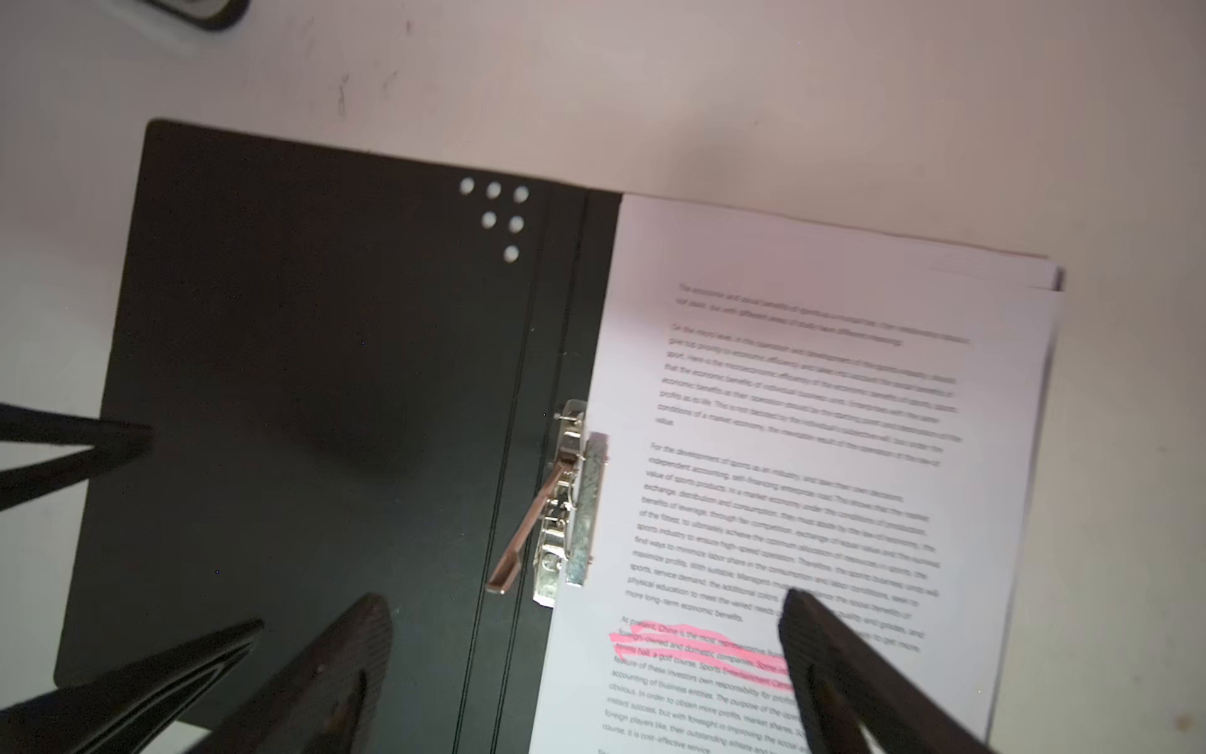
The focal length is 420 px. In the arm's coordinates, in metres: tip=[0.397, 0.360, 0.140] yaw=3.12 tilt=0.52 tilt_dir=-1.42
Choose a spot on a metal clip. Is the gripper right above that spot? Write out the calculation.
Metal clip: pixel (567, 509)
Where the gripper would land: (601, 490)
Offset right in the picture ≈ -0.018 m
Offset up in the picture ≈ -0.010 m
Picture right, in the arm's axes = (cos(yaw), sin(yaw)) = (cos(3.12), sin(3.12)) = (-1.000, 0.022)
Picture up, in the arm's axes = (-sin(yaw), cos(yaw)) = (-0.022, -1.000)
Move = offset right · picture right + offset up · picture up = -0.018 · (-1.000, 0.022) + (-0.010) · (-0.022, -1.000) = (0.018, 0.010) m
Goal = tip + move = (0.397, 0.360) + (0.018, 0.010) = (0.415, 0.370) m
Distance to move = √(0.018² + 0.010²) = 0.021 m
Lined up (within 0.02 m)? 0.021 ≥ 0.02, so no
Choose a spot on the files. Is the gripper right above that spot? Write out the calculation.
Files: pixel (815, 425)
Where the gripper would land: (601, 490)
Offset right in the picture ≈ 0.109 m
Offset up in the picture ≈ 0.032 m
Picture right, in the arm's axes = (cos(yaw), sin(yaw)) = (cos(3.12), sin(3.12)) = (-1.000, 0.022)
Picture up, in the arm's axes = (-sin(yaw), cos(yaw)) = (-0.022, -1.000)
Move = offset right · picture right + offset up · picture up = 0.109 · (-1.000, 0.022) + 0.032 · (-0.022, -1.000) = (-0.110, -0.030) m
Goal = tip + move = (0.397, 0.360) + (-0.110, -0.030) = (0.287, 0.330) m
Distance to move = √((-0.110)² + (-0.030)²) = 0.114 m
Lined up (within 0.02 m)? 0.114 ≥ 0.02, so no
